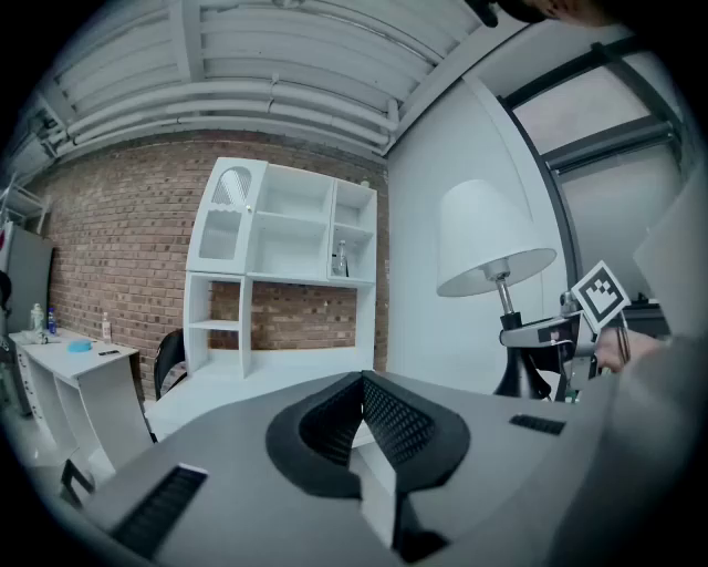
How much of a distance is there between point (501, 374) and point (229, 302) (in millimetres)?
1510

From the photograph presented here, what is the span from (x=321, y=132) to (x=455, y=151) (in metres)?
1.03

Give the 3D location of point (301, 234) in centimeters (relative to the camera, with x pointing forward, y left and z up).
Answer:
(101.3, 34.6, 32.3)

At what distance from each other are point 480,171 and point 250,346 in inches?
64.27

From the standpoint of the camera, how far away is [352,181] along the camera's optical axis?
131.6cm

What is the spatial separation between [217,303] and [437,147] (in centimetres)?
182.4

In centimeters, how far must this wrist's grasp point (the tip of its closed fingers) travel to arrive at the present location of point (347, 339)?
112.9

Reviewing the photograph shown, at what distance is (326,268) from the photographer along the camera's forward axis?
85.4 centimetres

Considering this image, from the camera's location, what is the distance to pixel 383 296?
1345 millimetres

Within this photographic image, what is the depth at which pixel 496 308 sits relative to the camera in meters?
0.63

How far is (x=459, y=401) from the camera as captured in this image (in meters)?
0.06

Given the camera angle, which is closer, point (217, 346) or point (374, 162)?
point (217, 346)

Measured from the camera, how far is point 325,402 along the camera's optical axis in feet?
0.23

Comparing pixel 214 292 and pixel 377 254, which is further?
pixel 377 254

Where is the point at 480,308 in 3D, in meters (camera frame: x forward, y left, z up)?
(0.703, -0.610, -0.116)

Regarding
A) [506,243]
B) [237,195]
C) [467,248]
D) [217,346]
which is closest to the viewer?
[506,243]

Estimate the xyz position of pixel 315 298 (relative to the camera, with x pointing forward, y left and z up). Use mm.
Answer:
(1115, 272, -94)

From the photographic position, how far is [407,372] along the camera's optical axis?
109.1 cm

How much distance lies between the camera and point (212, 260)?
0.62 metres

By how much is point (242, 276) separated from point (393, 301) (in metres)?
1.05

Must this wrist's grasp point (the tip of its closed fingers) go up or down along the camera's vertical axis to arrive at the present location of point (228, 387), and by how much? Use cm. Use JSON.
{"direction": "down", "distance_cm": 39.0}

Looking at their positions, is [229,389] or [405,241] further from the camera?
[405,241]

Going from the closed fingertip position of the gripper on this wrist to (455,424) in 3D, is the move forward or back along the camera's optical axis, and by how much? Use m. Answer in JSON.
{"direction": "back", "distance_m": 0.065}

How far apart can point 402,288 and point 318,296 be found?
2.040 ft

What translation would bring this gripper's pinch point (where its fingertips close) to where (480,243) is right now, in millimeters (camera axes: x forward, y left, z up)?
(74, -153, 107)

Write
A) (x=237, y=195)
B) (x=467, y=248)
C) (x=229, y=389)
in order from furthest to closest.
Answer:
1. (x=237, y=195)
2. (x=229, y=389)
3. (x=467, y=248)

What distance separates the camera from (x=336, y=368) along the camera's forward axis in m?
0.93
